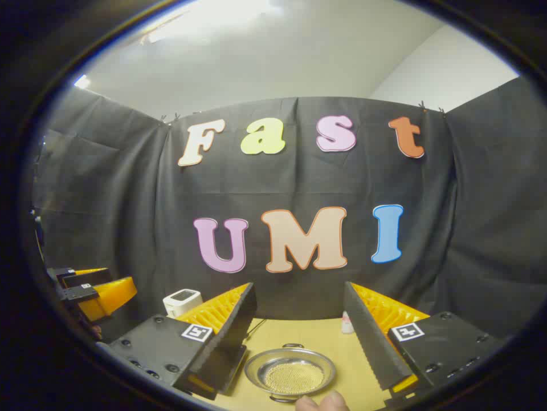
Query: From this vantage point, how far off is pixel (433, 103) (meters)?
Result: 0.699 meters
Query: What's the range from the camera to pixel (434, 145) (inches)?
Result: 25.8 inches
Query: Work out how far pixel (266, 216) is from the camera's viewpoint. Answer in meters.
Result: 0.820 meters
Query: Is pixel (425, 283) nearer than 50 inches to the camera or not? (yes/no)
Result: yes
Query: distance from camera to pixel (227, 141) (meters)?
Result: 0.892 meters
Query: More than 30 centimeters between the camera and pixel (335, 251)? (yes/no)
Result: yes
